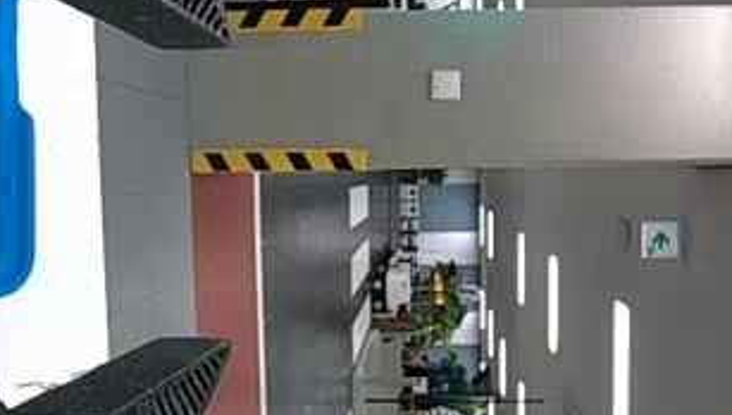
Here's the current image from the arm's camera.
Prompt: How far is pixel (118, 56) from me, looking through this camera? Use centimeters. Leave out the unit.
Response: 182.2

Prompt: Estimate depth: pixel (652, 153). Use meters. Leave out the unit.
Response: 2.059

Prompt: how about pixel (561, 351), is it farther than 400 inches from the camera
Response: No.

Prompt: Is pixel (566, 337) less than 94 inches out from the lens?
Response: No.

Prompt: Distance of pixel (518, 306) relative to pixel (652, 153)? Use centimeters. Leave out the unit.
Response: 461.5

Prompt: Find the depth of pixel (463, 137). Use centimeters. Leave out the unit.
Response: 216.9

